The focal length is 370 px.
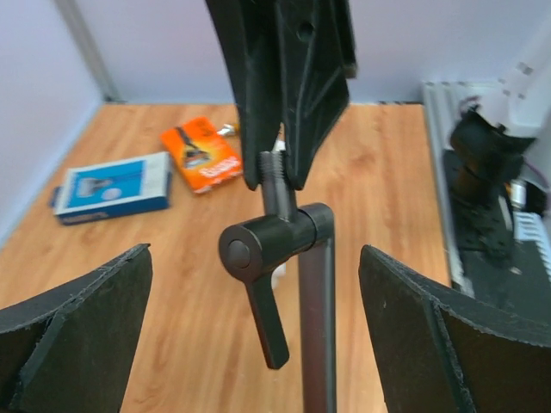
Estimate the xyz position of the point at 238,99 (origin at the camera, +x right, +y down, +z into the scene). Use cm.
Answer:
(-2.1, -6.1, 21.1)

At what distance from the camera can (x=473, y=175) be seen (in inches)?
20.69

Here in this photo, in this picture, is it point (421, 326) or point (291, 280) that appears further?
point (291, 280)

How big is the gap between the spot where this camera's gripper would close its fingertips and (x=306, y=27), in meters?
0.121

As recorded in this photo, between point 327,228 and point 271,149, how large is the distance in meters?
0.060

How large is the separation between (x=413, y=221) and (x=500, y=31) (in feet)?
1.357

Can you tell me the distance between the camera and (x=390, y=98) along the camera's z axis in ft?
2.701

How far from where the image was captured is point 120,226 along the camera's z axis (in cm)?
61.0

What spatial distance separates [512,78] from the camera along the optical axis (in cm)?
44.1

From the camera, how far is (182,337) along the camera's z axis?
480 mm

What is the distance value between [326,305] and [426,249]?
0.343 m

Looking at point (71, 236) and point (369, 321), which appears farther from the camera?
point (71, 236)

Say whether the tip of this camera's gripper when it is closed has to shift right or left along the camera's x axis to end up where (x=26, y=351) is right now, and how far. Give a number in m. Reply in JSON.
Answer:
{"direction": "left", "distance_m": 0.036}

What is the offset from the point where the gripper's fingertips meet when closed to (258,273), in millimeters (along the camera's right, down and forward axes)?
(0, 14, 32)

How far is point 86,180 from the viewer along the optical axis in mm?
649

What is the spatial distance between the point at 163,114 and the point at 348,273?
1.763 feet

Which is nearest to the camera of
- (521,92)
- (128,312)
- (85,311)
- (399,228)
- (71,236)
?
(85,311)

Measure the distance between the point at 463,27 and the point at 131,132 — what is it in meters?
0.676

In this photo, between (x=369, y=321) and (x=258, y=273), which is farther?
(x=258, y=273)

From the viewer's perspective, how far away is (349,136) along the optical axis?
0.701 m

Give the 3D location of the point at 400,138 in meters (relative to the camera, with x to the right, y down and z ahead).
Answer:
(0.226, -0.122, 0.686)

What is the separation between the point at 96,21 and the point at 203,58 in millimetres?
237

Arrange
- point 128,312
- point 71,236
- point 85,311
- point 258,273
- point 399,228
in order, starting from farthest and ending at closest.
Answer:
1. point 71,236
2. point 399,228
3. point 258,273
4. point 128,312
5. point 85,311

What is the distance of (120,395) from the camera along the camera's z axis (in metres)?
0.112

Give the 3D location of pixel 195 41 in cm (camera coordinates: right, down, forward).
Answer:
(-17.1, -34.9, 78.1)

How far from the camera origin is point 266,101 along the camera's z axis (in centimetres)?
22.0

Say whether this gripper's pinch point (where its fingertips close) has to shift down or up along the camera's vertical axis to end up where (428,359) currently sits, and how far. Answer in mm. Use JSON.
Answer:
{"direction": "down", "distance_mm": 18}
